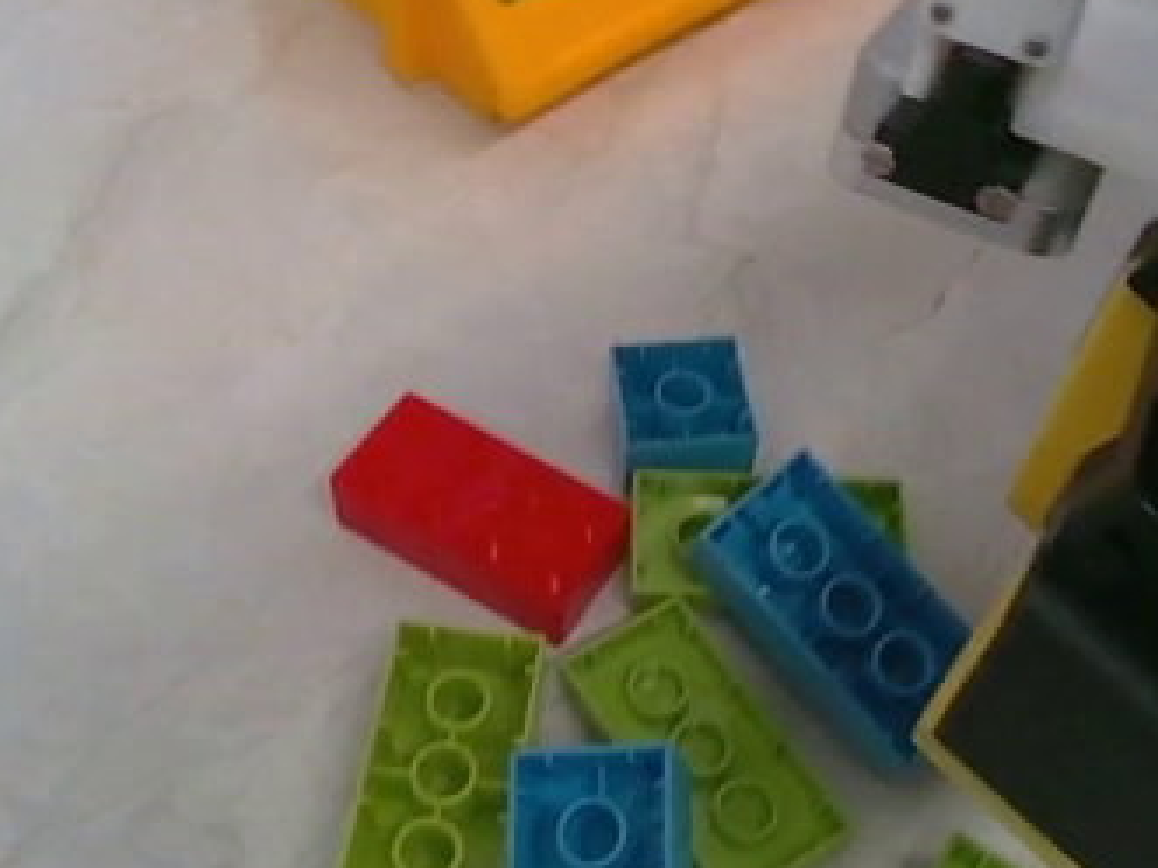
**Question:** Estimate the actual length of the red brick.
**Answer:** around 2.6 inches

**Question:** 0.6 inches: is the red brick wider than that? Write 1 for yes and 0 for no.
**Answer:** 1

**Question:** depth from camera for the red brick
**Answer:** around 12.3 inches

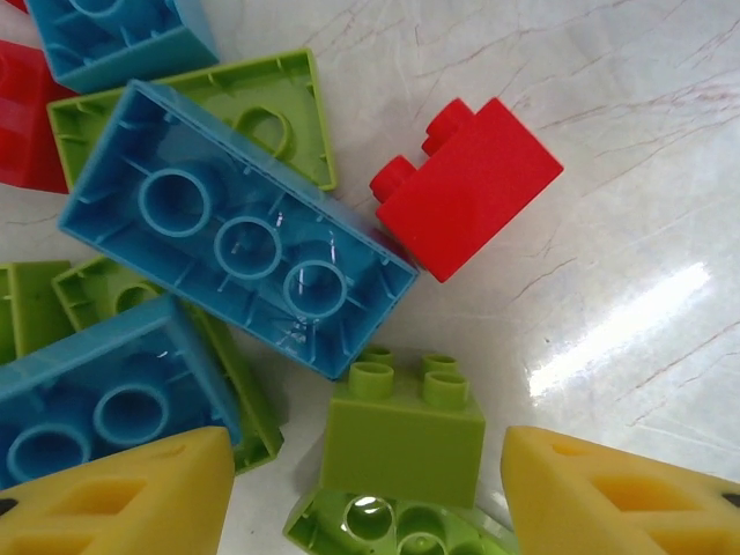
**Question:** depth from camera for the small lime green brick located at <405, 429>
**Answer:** around 3.5 inches

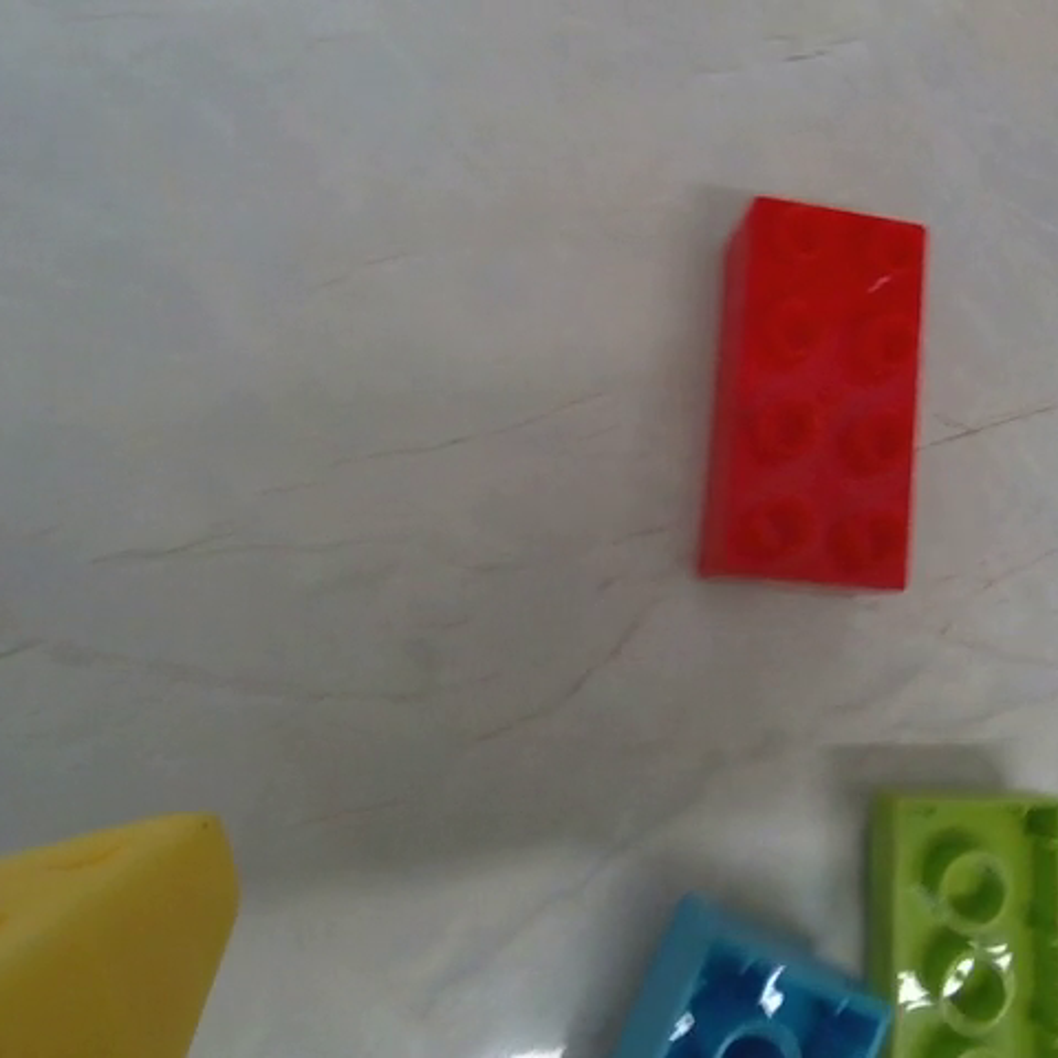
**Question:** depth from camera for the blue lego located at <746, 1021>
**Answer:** around 4.9 inches

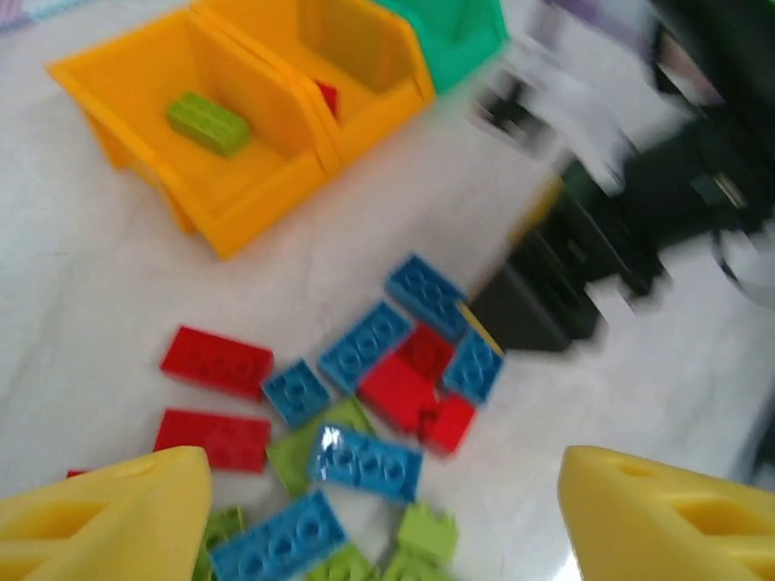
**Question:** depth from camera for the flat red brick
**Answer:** around 11.9 inches

